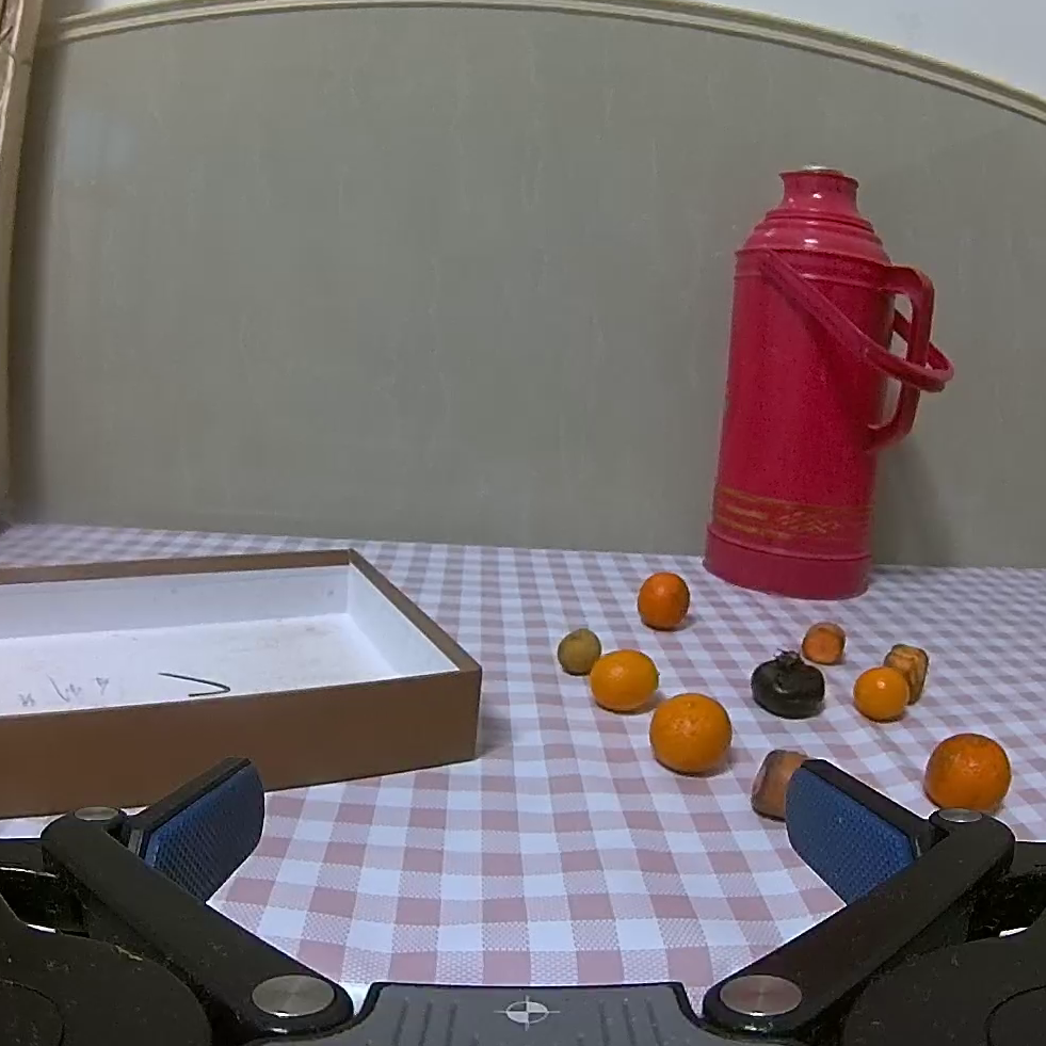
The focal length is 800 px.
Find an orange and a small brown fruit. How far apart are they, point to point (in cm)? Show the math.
Orange: at (690, 724), depth ≈ 34.8 cm
Small brown fruit: at (903, 657), depth ≈ 43.5 cm
Gap in the image plane ≈ 15.1 cm
Depth gap = 43.5 - 34.8 = 8.7 cm
Total distance = √(gap in the image plane² + depth gap²) = √(15.1² + 8.7²) = 17.4 cm
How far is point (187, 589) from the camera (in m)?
0.466
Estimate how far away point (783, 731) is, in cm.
39.9
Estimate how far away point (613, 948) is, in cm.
23.5
